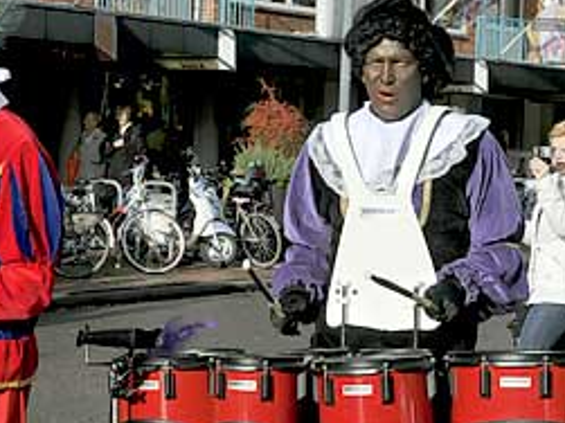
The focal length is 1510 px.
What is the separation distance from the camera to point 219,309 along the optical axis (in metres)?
12.6

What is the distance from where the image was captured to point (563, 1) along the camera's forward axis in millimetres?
20939

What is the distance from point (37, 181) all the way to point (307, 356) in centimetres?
78

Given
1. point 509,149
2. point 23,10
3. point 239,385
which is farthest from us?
point 509,149

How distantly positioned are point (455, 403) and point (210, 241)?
11.6 metres

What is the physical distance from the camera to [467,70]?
49.1ft

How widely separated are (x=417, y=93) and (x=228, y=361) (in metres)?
0.92

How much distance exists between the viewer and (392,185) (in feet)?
12.8

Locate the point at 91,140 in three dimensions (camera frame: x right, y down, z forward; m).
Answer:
(-1.92, -0.72, 15.44)

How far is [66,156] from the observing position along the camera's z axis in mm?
15583

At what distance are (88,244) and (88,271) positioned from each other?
1.10 feet

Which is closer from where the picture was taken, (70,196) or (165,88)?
(70,196)

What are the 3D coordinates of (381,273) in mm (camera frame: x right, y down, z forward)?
(258, 161, 3923)

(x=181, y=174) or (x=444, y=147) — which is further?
(x=181, y=174)

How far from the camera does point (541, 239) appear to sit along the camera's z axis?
24.2ft

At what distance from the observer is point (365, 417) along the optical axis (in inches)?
140

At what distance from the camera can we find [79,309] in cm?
1249

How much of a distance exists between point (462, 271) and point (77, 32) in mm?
11750

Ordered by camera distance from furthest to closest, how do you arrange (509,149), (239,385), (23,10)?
(509,149) → (23,10) → (239,385)

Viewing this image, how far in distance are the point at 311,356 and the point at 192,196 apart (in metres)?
11.9

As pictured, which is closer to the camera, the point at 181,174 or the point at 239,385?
the point at 239,385

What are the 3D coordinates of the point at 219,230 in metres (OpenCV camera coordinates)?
(-0.62, 0.19, 15.11)

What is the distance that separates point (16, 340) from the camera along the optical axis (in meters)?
3.68
